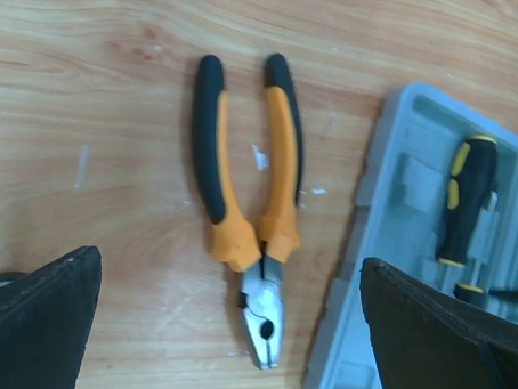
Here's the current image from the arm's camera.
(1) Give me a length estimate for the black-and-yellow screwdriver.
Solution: 3.3 inches
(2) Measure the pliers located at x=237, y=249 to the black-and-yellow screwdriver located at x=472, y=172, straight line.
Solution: 6.4 inches
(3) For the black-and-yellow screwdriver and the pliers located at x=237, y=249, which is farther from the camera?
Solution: the black-and-yellow screwdriver
